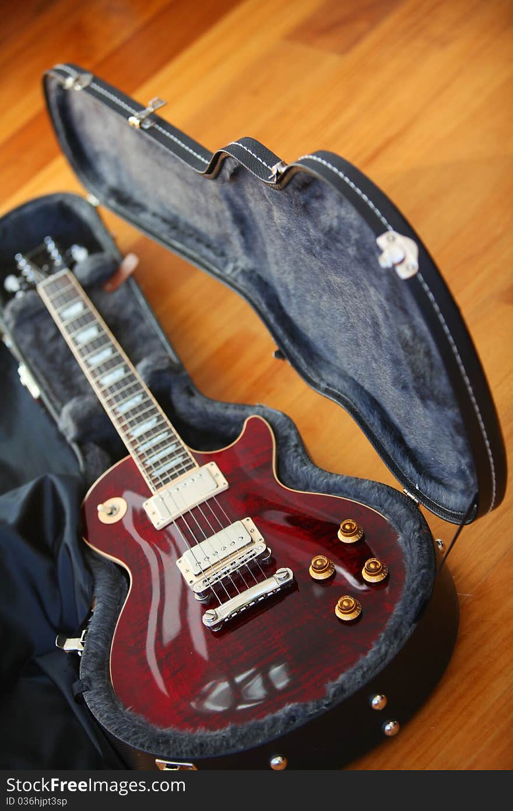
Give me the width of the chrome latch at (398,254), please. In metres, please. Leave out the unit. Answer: 0.05
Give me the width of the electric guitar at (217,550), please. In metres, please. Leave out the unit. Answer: 0.29
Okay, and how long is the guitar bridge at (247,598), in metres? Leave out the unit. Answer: 0.11
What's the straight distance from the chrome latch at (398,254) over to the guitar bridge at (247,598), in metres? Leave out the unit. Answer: 0.41
